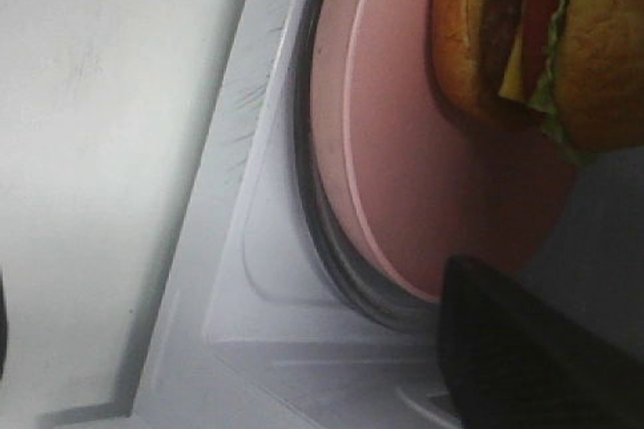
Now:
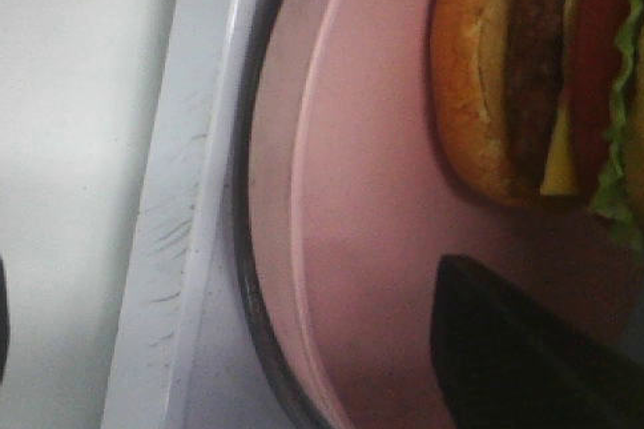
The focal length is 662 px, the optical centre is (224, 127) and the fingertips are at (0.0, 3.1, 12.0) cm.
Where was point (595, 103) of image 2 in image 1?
[539, 32]
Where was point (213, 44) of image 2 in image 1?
out of view
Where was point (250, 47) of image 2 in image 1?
out of view
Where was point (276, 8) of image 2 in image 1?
out of view
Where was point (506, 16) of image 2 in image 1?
out of view
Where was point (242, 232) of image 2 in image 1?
[299, 101]
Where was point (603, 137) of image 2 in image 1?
[542, 54]
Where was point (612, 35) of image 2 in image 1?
out of view
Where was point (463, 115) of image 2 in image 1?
[452, 41]
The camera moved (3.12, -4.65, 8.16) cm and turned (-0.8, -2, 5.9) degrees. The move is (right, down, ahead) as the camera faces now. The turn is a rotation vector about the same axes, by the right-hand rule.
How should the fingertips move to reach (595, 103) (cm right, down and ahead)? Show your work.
In image 1: (539, 32)
Lens distortion: small
Without the rotation = (539, 32) rotated by (0.8, 2, -5.9) degrees = (556, -13)
Disparity in y = -13 − 103 = -116 px
Pixels from centre = -13 − 127 = -140 px
Depth = (focal length × move down − pixels from centre × move ahead) ÷ disparity = (662 × (-4.65) − (-140) × 8.16) ÷ (-116) = (-3078.3 − (-1142.4)) ÷ (-116) = -1935.9 ÷ (-116) = 16.7 cm
Right of the camera ≈ 9.2 cm
Down from the camera ≈ -0.6 cm
From the fingertips = (right, down, depth) − fingertips = (9.2, -0.6, 16.7) − (0.0, 3.1, 12.0) = (9.2, -3.7, 4.7) cm
Between the fingers? no
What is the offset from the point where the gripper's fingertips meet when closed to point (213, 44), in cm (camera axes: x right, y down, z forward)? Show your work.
In image 1: out of view, so can't triangulate
Depth by eye ≈ 17.3 cm
Right of the camera = (x − centre x) × depth ÷ focal length = (213 − 224) × 17.3 ÷ 662 = -0.3 cm
Down from the camera = (y − centre y) × depth ÷ focal length = (44 − 127) × 17.3 ÷ 662 = -2.2 cm
From the fingertips = (right, down, depth) − fingertips = (-0.3, -2.2, 17.3) − (0.0, 3.1, 12.0) = (-0.3, -5.3, 5.3) cm
Between the fingers? no
